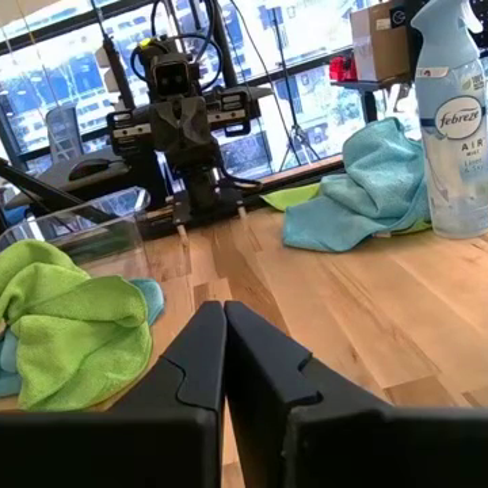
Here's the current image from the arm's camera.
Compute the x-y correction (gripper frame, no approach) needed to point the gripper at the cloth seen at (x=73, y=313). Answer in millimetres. It's 125 mm to the left and 167 mm down in the gripper's frame.
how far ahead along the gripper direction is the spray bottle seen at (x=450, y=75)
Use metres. Looks like 0.343 m.
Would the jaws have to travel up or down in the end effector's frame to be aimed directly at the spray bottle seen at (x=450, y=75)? The gripper should go up.
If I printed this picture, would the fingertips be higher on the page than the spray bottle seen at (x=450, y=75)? No.
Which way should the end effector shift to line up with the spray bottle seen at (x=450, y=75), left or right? Right.
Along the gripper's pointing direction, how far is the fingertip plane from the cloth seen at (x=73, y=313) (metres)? Around 0.296 m to go.
